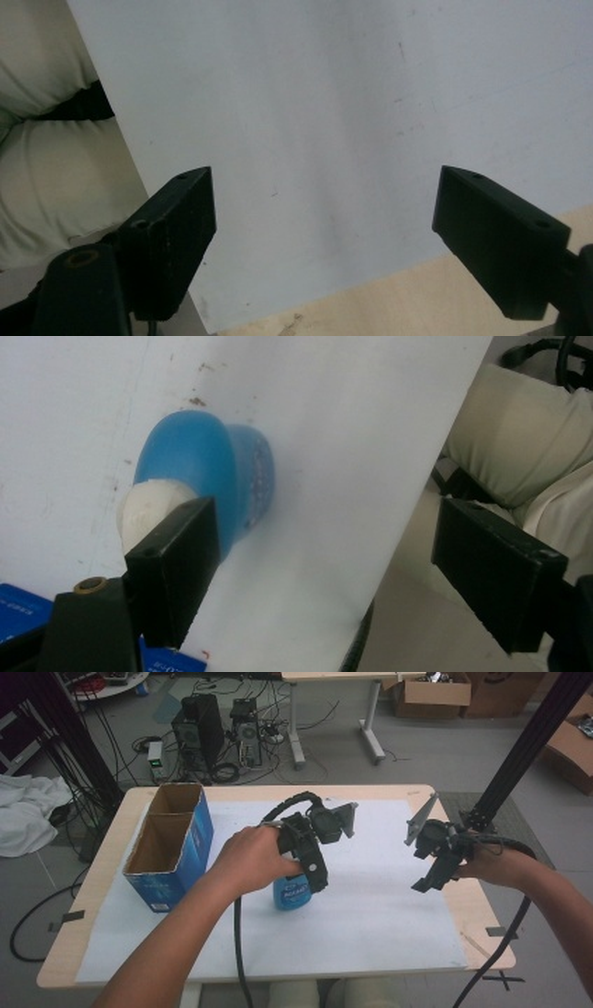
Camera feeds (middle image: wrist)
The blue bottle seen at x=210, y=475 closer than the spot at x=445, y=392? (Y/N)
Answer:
Y.
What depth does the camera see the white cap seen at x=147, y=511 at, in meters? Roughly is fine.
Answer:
0.10 meters.
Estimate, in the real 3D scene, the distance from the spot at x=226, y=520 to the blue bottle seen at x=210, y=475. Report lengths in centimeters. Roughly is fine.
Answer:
2 centimeters.
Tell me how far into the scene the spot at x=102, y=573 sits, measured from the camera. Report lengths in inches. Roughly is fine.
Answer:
13 inches.
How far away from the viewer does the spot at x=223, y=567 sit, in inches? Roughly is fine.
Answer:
13 inches.
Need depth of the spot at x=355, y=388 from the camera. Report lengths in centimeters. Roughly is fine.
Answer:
29 centimeters.
